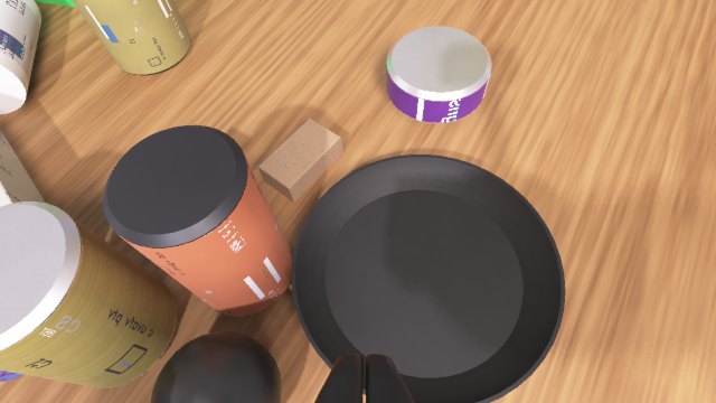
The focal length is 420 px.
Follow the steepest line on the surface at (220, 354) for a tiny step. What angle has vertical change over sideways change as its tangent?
35°.
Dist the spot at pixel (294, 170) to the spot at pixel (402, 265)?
10.4 centimeters.
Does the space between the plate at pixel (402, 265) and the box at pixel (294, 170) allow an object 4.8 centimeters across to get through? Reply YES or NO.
NO.
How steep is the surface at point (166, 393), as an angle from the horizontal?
28°.
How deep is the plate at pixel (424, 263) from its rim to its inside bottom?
1.8 centimeters.
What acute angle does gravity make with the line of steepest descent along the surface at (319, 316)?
46°.
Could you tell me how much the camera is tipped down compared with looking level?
60°.
